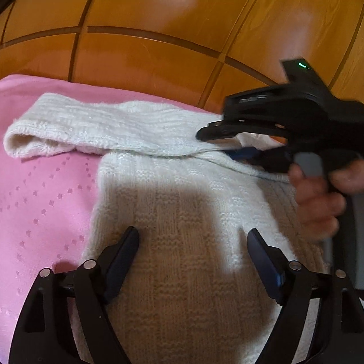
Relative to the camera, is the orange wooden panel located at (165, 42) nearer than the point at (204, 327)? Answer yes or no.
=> no
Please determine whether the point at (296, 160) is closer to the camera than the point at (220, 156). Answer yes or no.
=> yes
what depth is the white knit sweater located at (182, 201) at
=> Close to 143 millimeters.
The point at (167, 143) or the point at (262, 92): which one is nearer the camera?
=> I'd say the point at (262, 92).
